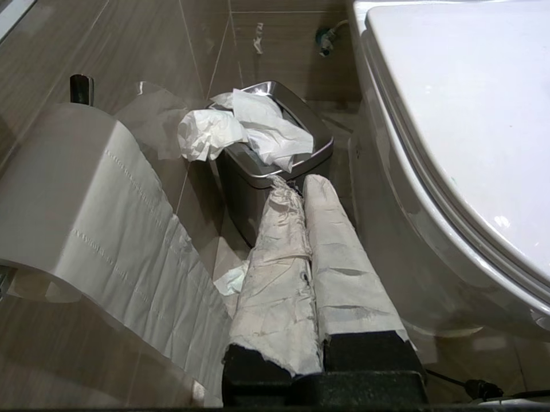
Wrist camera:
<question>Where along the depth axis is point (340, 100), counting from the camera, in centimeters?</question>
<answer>Estimated at 115.7 cm.</answer>
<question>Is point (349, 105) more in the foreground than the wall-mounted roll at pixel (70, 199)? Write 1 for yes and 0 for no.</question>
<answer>0</answer>
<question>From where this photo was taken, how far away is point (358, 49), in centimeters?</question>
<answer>Close to 61.7 cm.</answer>
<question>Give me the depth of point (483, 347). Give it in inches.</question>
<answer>28.1 in.</answer>
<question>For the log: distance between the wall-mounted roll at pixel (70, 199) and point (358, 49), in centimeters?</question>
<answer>Approximately 55.1 cm.</answer>
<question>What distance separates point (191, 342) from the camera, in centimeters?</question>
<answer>I'd estimate 36.4 cm.</answer>
